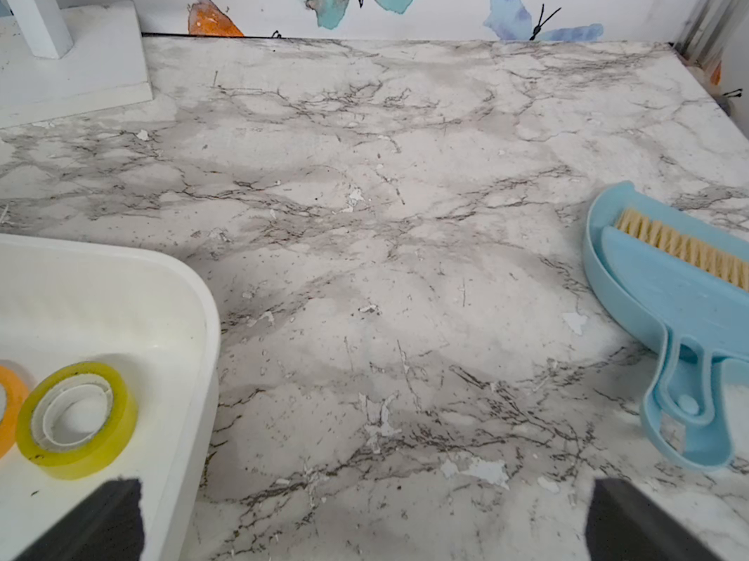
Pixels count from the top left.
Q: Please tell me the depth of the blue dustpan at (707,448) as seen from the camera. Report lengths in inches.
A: 8.3
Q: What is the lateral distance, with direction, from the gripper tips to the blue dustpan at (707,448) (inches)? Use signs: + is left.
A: -6.2
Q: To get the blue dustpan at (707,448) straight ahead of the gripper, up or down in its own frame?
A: down
